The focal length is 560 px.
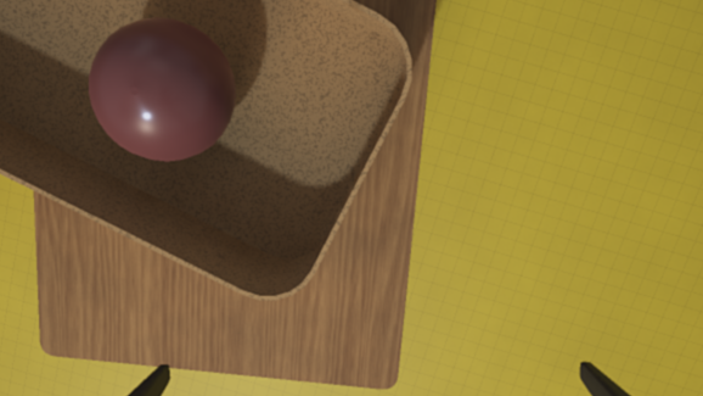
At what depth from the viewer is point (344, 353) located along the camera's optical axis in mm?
326

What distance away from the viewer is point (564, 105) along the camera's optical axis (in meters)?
0.29

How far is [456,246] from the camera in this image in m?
0.31

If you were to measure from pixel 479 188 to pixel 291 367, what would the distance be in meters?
0.15

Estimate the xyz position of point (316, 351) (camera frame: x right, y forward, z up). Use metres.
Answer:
(-0.020, 0.327, -0.090)

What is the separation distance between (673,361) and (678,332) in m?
0.02

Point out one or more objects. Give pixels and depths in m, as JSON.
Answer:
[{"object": "bin", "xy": [223, 193], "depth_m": 0.309}, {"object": "ball", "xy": [162, 89], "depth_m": 0.235}]

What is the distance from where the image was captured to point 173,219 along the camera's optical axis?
0.965 feet

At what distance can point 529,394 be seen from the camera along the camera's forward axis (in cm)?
32.5

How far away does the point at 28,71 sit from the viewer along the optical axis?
0.30 meters

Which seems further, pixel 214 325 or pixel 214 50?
pixel 214 325

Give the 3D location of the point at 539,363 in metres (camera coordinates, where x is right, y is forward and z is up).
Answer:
(0.109, 0.321, -0.096)

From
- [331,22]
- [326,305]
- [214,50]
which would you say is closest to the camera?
[214,50]

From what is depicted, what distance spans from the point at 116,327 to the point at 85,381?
4.3 centimetres

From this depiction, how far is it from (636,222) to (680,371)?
3.65 inches

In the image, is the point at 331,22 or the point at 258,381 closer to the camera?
the point at 331,22

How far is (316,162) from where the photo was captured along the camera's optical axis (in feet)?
0.99

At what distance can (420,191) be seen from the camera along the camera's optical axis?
1.004 feet
